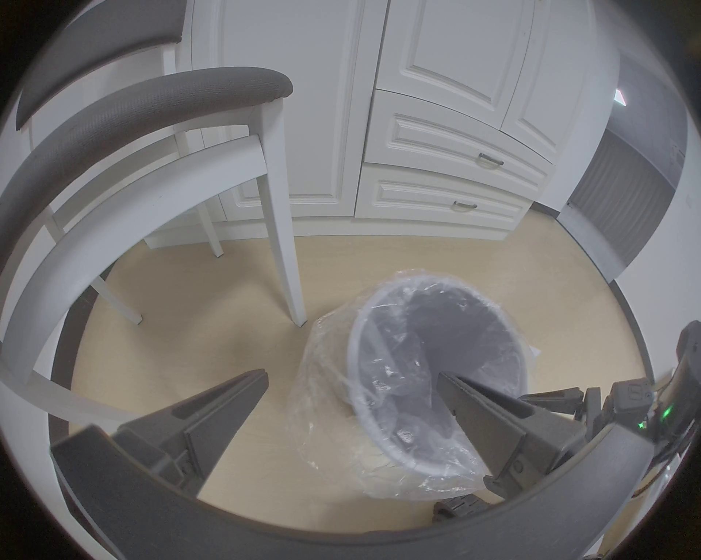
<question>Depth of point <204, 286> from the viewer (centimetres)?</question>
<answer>45.8 cm</answer>
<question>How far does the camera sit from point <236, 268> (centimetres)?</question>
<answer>51.3 cm</answer>
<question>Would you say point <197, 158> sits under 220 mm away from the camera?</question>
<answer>Yes</answer>
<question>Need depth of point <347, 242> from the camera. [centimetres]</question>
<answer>63.2 cm</answer>
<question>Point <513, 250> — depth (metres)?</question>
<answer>0.765 m</answer>
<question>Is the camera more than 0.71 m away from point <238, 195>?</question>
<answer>No</answer>
